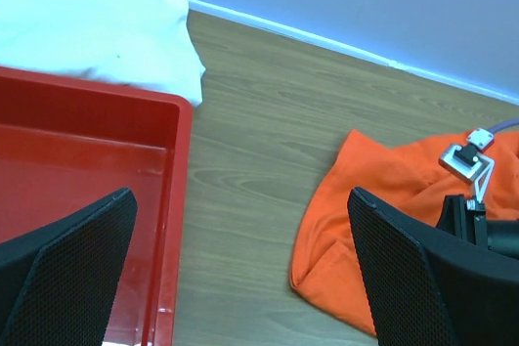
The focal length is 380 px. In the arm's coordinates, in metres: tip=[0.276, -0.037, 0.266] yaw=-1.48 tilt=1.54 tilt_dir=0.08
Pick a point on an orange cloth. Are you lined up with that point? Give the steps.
Orange cloth: pixel (406, 176)
Where the gripper would land if lowered straight down: (173, 337)
Error right in the image ≈ 0.279 m
Error up in the image ≈ 0.208 m
Image right, in the arm's axes = (cos(yaw), sin(yaw)) = (cos(-1.48), sin(-1.48)) = (0.091, -0.996)
Image up, in the arm's axes = (-sin(yaw), cos(yaw)) = (0.996, 0.091)
Move = error right × image right + error up × image up = 0.279 × (0.091, -0.996) + 0.208 × (0.996, 0.091) = (0.233, -0.259) m
Target = tip + move = (0.276, -0.037) + (0.233, -0.259) = (0.509, -0.296) m
Distance to move = √(0.233² + (-0.259)²) = 0.348 m
Lined up (within 0.02 m)? 0.348 ≥ 0.02, so no
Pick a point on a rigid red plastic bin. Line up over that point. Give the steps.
Rigid red plastic bin: pixel (36, 145)
Where the gripper would land if lowered straight down: (173, 337)
Error right in the image ≈ -0.171 m
Error up in the image ≈ 0.178 m
Image right, in the arm's axes = (cos(yaw), sin(yaw)) = (cos(-1.48), sin(-1.48)) = (0.091, -0.996)
Image up, in the arm's axes = (-sin(yaw), cos(yaw)) = (0.996, 0.091)
Move = error right × image right + error up × image up = -0.171 × (0.091, -0.996) + 0.178 × (0.996, 0.091) = (0.162, 0.187) m
Target = tip + move = (0.276, -0.037) + (0.162, 0.187) = (0.438, 0.150) m
Distance to move = √(0.162² + 0.187²) = 0.247 m
Already lined up (within 0.02 m)? 0.247 ≥ 0.02, so no
